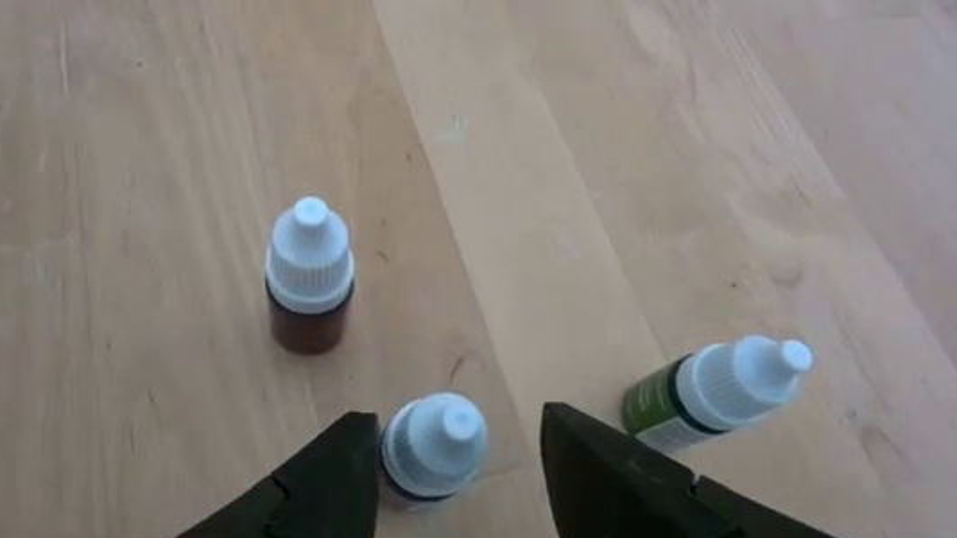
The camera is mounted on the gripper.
I'm about to grab the small white-capped bottle seen at <728, 384>. How wide is it?
Approximately 1.7 cm.
I'm about to grab the white cap seen at <309, 266>. How wide is it?
Approximately 1.5 cm.
Can you tell how far the small white-capped bottle seen at <728, 384> is from the camera?
Somewhere near 11.3 cm.
